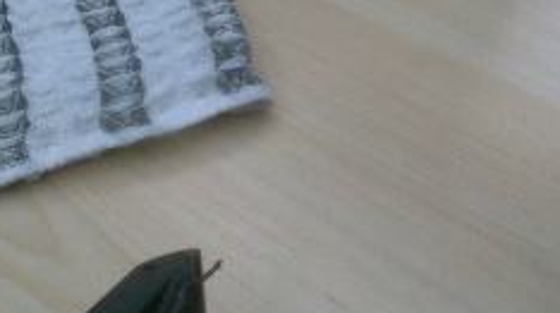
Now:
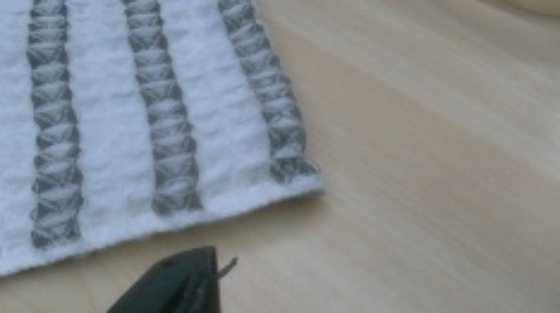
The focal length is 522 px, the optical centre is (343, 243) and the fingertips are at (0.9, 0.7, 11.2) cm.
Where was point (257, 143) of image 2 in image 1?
[202, 57]
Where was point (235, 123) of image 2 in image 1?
[179, 40]
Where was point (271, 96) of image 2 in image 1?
[214, 13]
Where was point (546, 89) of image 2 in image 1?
out of view
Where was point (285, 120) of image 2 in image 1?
[229, 33]
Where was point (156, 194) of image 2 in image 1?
[103, 112]
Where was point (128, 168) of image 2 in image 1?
[73, 91]
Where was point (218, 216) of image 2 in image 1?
[167, 129]
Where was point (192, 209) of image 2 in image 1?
[140, 124]
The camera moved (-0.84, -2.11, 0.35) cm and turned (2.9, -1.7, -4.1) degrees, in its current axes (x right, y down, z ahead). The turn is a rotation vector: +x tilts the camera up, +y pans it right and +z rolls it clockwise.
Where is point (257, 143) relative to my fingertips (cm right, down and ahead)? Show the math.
Match in image 1: (202, 57)
Lens distortion: small
Corrected for the turn = (202, 57) rotated by (-2.9, 1.7, 4.1) degrees = (233, 79)
Shift in y = 79 − 143 = -64 px
Pixels from centre = 79 − 243 = -164 px
Depth = (focal length × move down − pixels from centre × move ahead) / shift = (522 × (-2.11) − (-164) × 0.35) / (-64) = (-1101.42 − (-57.4)) / (-64) = -1044.02 / (-64) = 16.3 cm
Right of the camera = (x − centre x) × depth / focal length = (257 − 343) × 16.3 / 522 = -2.7 cm
Down from the camera = (y − centre y) × depth / focal length = (143 − 243) × 16.3 / 522 = -3.1 cm
From the fingertips = (right, down, depth) − fingertips = (-2.7, -3.1, 16.3) − (0.9, 0.7, 11.2) = (-3.6, -3.8, 5.1) cm
Would closing now pinch that exact spot? no
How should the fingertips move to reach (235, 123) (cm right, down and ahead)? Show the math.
Match in image 1: (179, 40)
Lens distortion: small
Corrected for the turn = (179, 40) rotated by (-2.9, 1.7, 4.1) degrees = (212, 61)
Shift in y = 61 − 123 = -62 px
Pixels from centre = 61 − 243 = -182 px
Depth = (focal length × move down − pixels from centre × move ahead) / shift = (522 × (-2.11) − (-182) × 0.35) / (-62) = (-1101.42 − (-63.7)) / (-62) = -1037.72 / (-62) = 16.7 cm
Right of the camera = (x − centre x) × depth / focal length = (235 − 343) × 16.7 / 522 = -3.5 cm
Down from the camera = (y − centre y) × depth / focal length = (123 − 243) × 16.7 / 522 = -3.8 cm
From the fingertips = (right, down, depth) − fingertips = (-3.5, -3.8, 16.7) − (0.9, 0.7, 11.2) = (-4.4, -4.5, 5.5) cm
Would closing now pinch that exact spot? no
